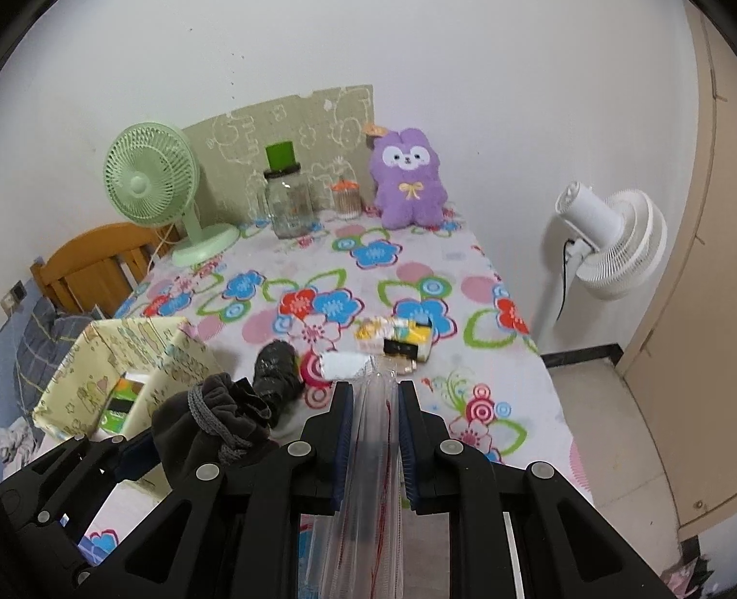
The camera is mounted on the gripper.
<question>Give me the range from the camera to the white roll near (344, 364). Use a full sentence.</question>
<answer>The camera is separated from the white roll near (344, 364) by 28.6 cm.</answer>
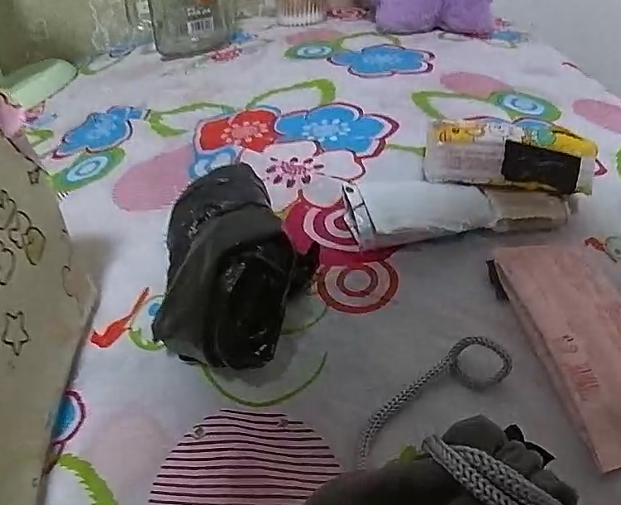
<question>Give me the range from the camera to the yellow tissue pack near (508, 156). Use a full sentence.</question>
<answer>The camera is separated from the yellow tissue pack near (508, 156) by 19.9 cm.</answer>
